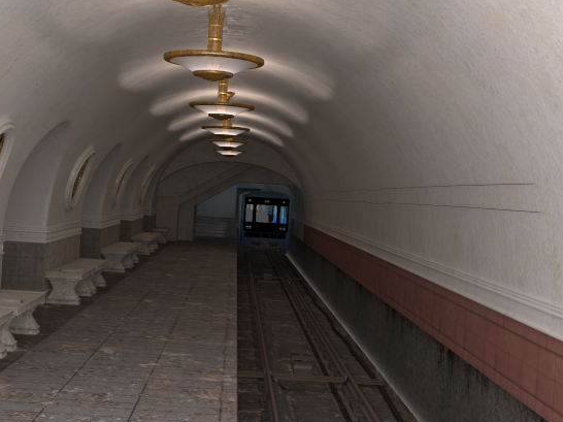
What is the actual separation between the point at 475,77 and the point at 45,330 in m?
6.89

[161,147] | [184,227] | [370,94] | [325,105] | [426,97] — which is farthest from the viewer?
[184,227]

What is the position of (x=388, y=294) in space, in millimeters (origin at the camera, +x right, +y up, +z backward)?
(1735, -1363, -15113)

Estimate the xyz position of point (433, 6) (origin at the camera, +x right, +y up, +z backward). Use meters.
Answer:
(1.16, 1.56, -7.06)

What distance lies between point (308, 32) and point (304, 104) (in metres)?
6.26

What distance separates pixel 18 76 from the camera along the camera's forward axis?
369 inches

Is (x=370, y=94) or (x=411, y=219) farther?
(x=411, y=219)

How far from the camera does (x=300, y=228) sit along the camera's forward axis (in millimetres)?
35861

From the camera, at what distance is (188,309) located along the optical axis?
592 inches

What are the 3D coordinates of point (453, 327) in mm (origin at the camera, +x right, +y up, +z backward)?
(1961, -1335, -10661)

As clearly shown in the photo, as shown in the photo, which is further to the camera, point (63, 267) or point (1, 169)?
point (63, 267)

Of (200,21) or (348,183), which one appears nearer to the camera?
(200,21)

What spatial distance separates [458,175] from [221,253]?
65.2 ft

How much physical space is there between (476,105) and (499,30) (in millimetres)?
1687

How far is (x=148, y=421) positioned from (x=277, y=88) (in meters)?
9.65

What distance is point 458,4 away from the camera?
6645 mm

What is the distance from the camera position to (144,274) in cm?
2041

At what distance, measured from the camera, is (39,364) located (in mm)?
9659

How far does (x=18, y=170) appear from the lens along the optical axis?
11.8m

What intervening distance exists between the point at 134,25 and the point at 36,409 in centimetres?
464

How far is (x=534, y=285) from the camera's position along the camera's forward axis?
787 centimetres

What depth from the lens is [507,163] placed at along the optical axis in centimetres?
800

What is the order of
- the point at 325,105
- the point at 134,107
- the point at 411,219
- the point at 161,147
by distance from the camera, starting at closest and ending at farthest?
the point at 411,219 < the point at 325,105 < the point at 134,107 < the point at 161,147
